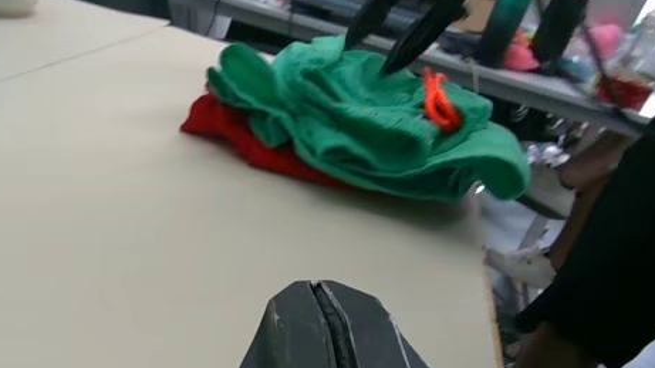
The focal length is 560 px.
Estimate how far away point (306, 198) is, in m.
0.390
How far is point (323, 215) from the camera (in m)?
0.373
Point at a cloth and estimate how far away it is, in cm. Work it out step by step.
Pixel: (357, 122)
Endpoints: (220, 58), (525, 186)
Apparent span = √((525 - 220)² + (186 - 58)²) = 331 px
True span ≈ 24.6 cm
Distance = focal length × true span / apparent span = 560 × 24.6 / 331 = 41.6 cm
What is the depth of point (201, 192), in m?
0.366
